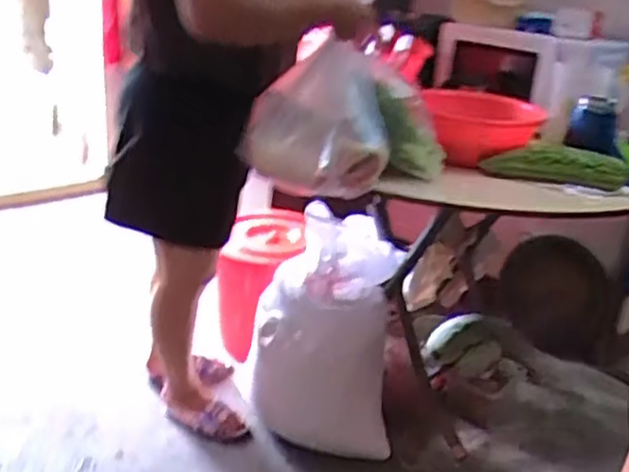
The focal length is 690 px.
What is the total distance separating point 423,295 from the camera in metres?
2.019

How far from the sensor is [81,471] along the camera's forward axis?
63.22 inches

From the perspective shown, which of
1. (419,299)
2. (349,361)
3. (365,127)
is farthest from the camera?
(419,299)

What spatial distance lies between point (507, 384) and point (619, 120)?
2.447 ft

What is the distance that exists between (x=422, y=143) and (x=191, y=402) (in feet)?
2.918

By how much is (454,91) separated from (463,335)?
2.162 feet

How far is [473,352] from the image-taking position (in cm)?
182.1

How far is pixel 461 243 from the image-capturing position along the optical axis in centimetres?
183.6

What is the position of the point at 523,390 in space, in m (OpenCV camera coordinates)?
(0.565, 0.419, 1.846)

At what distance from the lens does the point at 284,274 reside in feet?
5.167

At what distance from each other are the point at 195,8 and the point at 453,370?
3.673 feet

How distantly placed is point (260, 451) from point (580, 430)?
85.8cm

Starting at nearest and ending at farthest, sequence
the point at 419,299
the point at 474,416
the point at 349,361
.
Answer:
the point at 349,361 → the point at 474,416 → the point at 419,299

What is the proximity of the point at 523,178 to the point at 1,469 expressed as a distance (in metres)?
1.287

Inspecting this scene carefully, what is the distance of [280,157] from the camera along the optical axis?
1.195 metres

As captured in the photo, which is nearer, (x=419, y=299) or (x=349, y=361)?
(x=349, y=361)

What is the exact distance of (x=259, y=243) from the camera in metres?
1.981

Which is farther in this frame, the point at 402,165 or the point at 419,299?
the point at 419,299

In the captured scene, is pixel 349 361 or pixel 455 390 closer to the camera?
pixel 349 361

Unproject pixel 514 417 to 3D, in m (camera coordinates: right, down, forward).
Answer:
(0.531, 0.481, 1.810)

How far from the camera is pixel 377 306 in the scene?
1605 millimetres

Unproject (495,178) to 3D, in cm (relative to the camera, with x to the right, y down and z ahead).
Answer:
(35.5, -11.2, 133.7)

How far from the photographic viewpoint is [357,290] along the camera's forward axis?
1.628 metres
